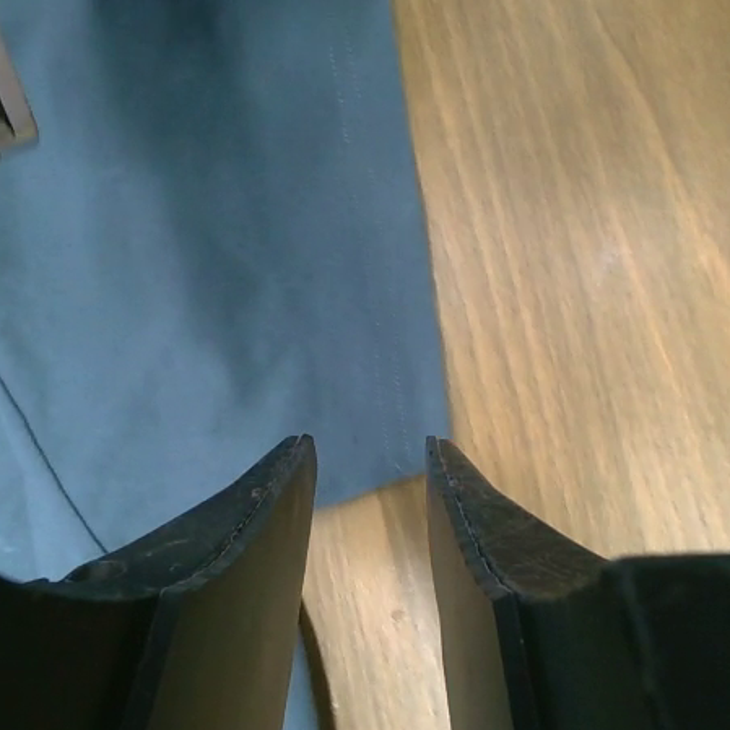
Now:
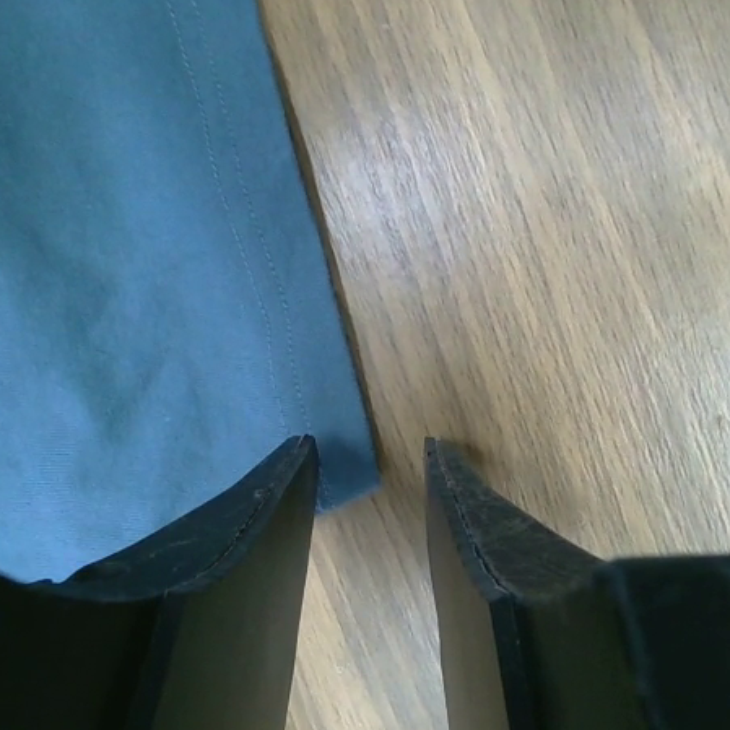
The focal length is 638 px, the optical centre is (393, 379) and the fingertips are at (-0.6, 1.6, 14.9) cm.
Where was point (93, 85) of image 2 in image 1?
[269, 136]
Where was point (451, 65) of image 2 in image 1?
[535, 162]
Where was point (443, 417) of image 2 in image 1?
[503, 410]
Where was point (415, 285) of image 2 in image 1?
[493, 310]
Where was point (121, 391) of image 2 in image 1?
[256, 365]
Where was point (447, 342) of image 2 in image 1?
[513, 355]
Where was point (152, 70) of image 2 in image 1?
[316, 133]
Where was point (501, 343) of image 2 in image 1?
[553, 359]
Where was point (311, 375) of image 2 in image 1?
[408, 369]
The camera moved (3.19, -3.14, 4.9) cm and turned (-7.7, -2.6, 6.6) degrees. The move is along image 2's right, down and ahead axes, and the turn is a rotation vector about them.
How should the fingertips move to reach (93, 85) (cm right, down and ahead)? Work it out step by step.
Match in image 1: (269, 136)
Lens distortion: small
Corrected for the turn = (269, 136) rotated by (7.7, 2.6, -6.6) degrees = (259, 50)
Disparity in x = 259 - 93 = 166 px
Pixels from centre = 259 - 393 = -134 px
Depth = (focal length × move right - pixels from centre × move ahead) / disparity = (638 × 3.19 - (-134) × 4.9) / 166 = (2035.22 - (-656.6)) / 166 = 2691.82 / 166 = 16.2 cm
Right of the camera ≈ -7.8 cm
Down from the camera ≈ -7.6 cm
Offset = (right, down, depth) - fingertips = (-7.8, -7.6, 16.2) - (-0.6, 1.6, 14.9) = (-7.2, -9.2, 1.3) cm
Between the fingers? no
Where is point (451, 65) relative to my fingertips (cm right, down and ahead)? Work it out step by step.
Match in image 1: (535, 162)
Lens distortion: small
Corrected for the turn = (535, 162) rotated by (7.7, 2.6, -6.6) degrees = (542, 40)
Disparity in x = 542 - 451 = 91 px
Pixels from centre = 542 - 393 = 149 px
Depth = (focal length × move right - pixels from centre × move ahead) / disparity = (638 × 3.19 - 149 × 4.9) / 91 = (2035.22 - 730.1) / 91 = 1305.12 / 91 = 14.3 cm
Right of the camera = (x - centre x) × depth / focal length = (451 - 393) × 14.3 / 638 = 1.3 cm
Down from the camera = (y - centre y) × depth / focal length = (65 - 379) × 14.3 / 638 = -7.0 cm
Offset = (right, down, depth) - fingertips = (1.3, -7.0, 14.3) - (-0.6, 1.6, 14.9) = (1.9, -8.6, -0.6) cm
Between the fingers? no
